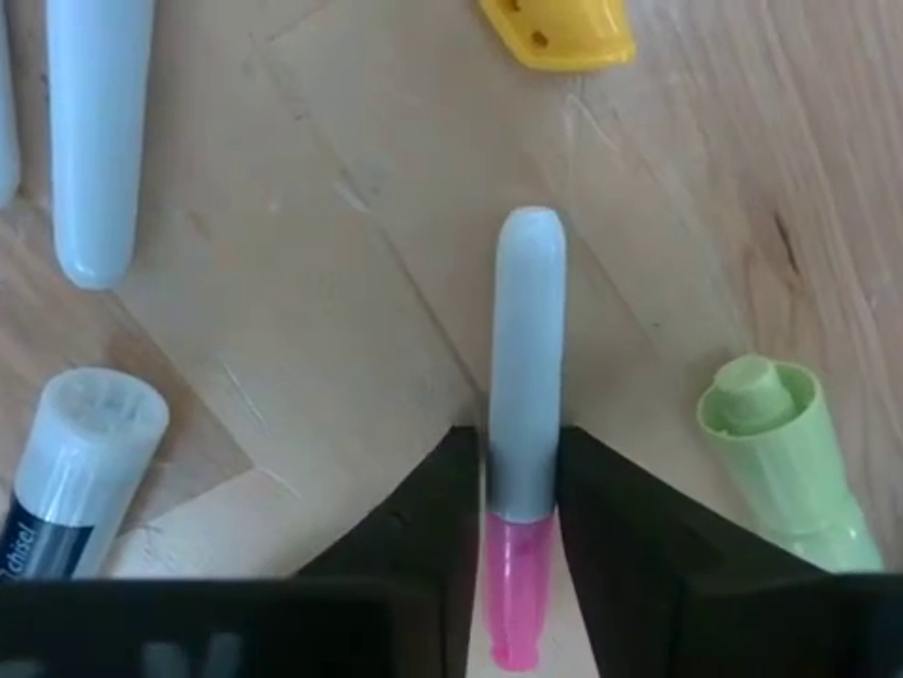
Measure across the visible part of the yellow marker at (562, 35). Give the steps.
Real span ≈ 1.7 cm
Endpoints: (501, 35), (631, 35)
Apparent span = 631 − 501 = 130 px
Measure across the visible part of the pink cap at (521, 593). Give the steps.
Real span ≈ 1.1 cm
Endpoints: (488, 591), (548, 595)
Apparent span = √((548 − 488)² + (595 − 591)²) = 60 px
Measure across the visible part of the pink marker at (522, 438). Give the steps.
Real span ≈ 1.1 cm
Endpoints: (490, 437), (558, 440)
Apparent span = √((558 − 490)² + (440 − 437)²) = 68 px
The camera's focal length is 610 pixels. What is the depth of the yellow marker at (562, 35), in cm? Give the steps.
Depth = focal length × real span / apparent span = 610 × 1.7 / 130 = 8.0 cm
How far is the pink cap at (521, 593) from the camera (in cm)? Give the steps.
Depth = focal length × real span / apparent span = 610 × 1.1 / 60 = 11.2 cm
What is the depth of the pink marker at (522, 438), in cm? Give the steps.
Depth = focal length × real span / apparent span = 610 × 1.1 / 68 = 9.9 cm
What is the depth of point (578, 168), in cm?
8.9
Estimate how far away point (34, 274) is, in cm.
9.6
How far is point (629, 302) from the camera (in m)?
0.098
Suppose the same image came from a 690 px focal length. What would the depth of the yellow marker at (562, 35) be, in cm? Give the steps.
Depth = focal length × real span / apparent span = 690 × 1.7 / 130 = 9.0 cm
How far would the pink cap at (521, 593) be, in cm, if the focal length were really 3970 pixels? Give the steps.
Depth = focal length × real span / apparent span = 3970 × 1.1 / 60 = 72.8 cm
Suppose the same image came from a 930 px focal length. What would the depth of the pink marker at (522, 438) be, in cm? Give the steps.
Depth = focal length × real span / apparent span = 930 × 1.1 / 68 = 15.0 cm
